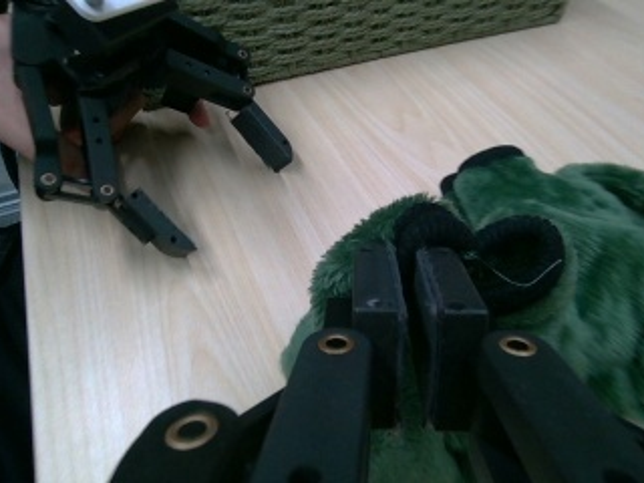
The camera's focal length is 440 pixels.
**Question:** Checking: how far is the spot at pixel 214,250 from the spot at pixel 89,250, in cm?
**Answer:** 6.8 centimeters.

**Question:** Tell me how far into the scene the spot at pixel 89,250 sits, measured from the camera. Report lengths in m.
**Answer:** 0.249 meters.

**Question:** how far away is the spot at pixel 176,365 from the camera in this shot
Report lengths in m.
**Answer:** 0.204 meters.

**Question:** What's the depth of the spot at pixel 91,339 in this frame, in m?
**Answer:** 0.215 meters.

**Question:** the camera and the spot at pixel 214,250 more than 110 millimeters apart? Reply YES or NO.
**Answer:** YES.

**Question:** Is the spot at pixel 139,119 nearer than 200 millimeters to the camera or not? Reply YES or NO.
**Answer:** NO.

